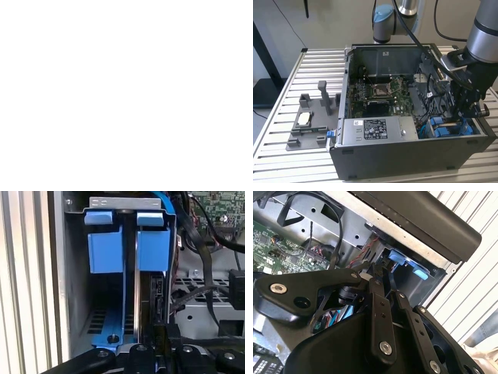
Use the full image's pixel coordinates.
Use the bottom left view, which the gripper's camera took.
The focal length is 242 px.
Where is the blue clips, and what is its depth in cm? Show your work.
Pixel: (105, 246)
Opposite edges: (104, 233), (106, 273)
Size in pixels = sqrt((106 - 104)^2 + (273 - 233)^2) = 40 px
True size: about 2.6 cm
Distance = focal length * true size / size in pixels = 242 * 2.6 / 40 = 15.7 cm
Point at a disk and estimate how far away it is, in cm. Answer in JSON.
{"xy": [140, 304], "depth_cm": 16.9}
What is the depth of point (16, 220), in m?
0.307
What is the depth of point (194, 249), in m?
0.297
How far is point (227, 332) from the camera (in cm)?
23.0
